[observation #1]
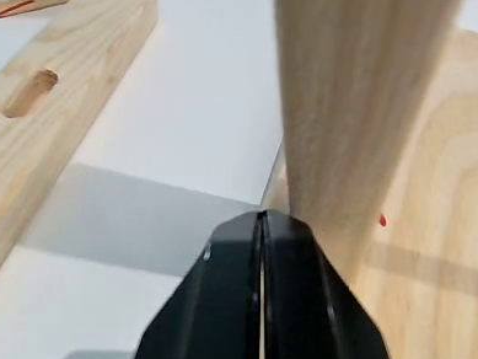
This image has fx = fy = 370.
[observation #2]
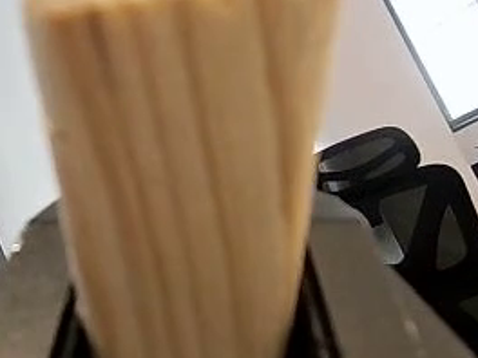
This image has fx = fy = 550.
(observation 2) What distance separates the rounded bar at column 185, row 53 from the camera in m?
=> 0.050 metres.
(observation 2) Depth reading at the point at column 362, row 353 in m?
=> I'd say 0.063 metres.
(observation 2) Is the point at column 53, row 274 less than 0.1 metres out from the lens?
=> yes
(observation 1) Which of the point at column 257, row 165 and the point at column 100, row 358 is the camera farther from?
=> The point at column 257, row 165, it's more distant.
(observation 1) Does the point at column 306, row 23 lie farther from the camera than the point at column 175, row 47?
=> no
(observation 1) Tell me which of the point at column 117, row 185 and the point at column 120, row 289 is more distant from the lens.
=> Probably the point at column 117, row 185.
